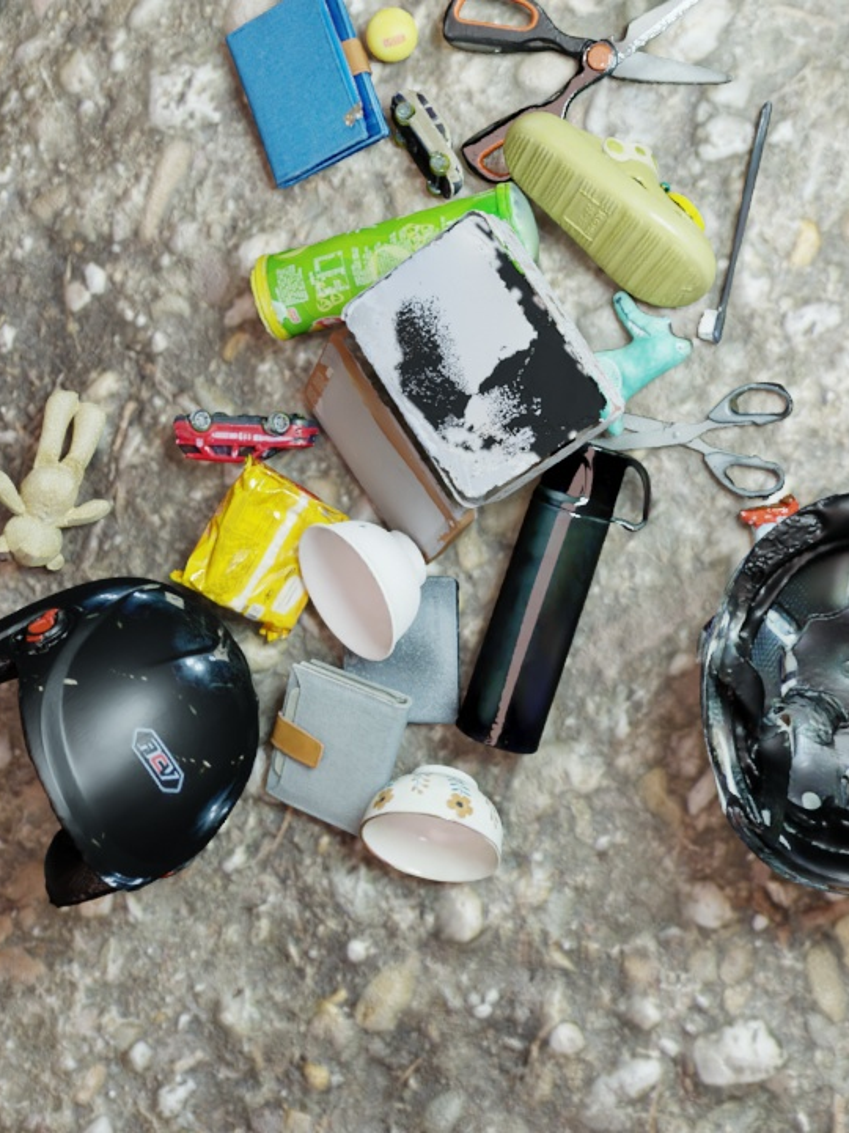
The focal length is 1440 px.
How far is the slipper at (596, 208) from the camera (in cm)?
106.7
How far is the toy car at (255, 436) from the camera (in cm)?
118.4
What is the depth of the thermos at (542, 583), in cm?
111.2
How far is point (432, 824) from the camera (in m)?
1.115
